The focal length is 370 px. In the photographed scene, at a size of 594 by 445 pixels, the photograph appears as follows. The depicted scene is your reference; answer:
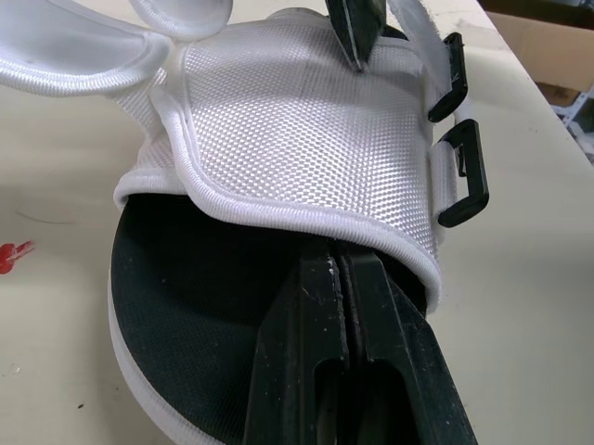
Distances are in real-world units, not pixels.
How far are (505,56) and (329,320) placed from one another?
0.378m

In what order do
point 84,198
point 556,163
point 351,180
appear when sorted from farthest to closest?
1. point 556,163
2. point 84,198
3. point 351,180

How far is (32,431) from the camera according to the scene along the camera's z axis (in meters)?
0.094

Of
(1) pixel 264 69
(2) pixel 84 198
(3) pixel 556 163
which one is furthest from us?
(3) pixel 556 163

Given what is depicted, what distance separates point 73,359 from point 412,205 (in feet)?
0.356

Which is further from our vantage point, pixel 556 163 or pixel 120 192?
pixel 556 163

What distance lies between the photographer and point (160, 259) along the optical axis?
111mm

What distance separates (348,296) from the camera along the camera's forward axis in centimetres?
6.6

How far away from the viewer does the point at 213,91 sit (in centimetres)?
11.3

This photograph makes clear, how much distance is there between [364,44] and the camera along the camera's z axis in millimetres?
130

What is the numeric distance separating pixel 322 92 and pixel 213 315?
0.252 feet

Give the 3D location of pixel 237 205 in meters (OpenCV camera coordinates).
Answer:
(-0.015, -0.004, 0.087)

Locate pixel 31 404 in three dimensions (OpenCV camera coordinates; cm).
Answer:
(-7.4, 5.1, 9.8)

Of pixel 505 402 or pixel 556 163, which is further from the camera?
pixel 556 163

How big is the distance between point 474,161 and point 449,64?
4.3cm

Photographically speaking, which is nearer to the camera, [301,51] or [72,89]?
[72,89]

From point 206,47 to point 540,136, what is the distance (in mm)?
220

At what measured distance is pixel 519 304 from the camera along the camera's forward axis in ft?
0.461

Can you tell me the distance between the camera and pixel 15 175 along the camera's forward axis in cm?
15.9

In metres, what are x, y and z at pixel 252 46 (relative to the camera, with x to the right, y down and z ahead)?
(-0.017, -0.062, 0.129)

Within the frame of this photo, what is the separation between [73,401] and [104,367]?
0.011 m

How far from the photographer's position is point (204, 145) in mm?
100

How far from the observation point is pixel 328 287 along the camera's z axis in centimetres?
6.7
